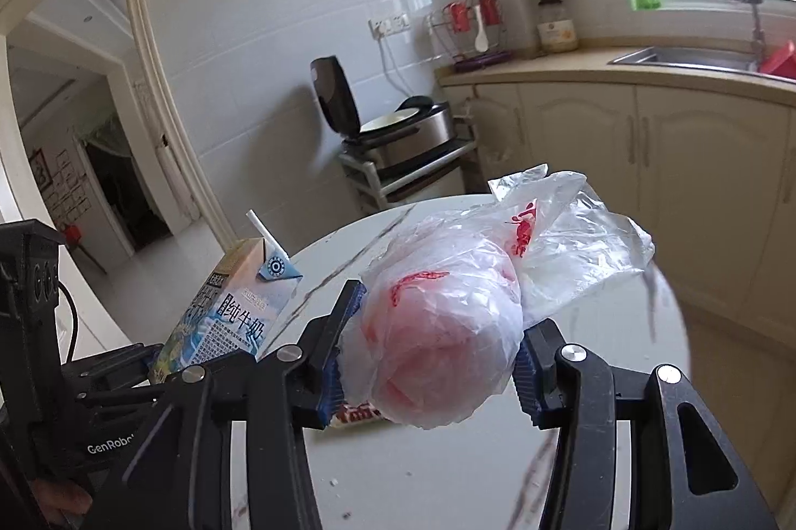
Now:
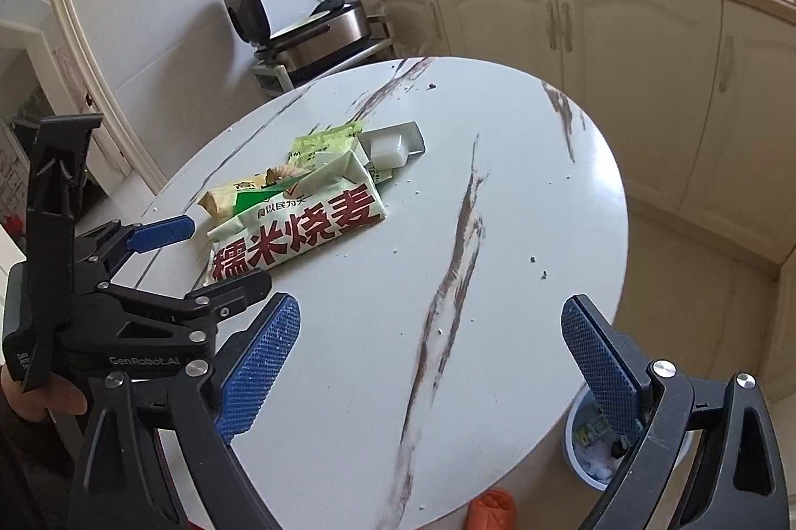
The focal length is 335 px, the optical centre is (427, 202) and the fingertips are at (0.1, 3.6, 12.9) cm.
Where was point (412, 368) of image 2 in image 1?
[511, 510]
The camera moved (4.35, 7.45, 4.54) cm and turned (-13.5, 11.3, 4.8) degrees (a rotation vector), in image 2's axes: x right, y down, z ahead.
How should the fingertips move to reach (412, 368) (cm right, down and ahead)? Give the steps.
Match in image 1: (511, 510)
Lens distortion: too large to triangulate
Depth by eye ~ 14.6 cm
Right of the camera ~ -0.7 cm
Down from the camera ~ 7.9 cm
From the fingertips = (right, down, depth) - fingertips = (-0.7, 7.9, 14.6) - (0.1, 3.6, 12.9) = (-0.8, 4.3, 1.7) cm
Between the fingers? no
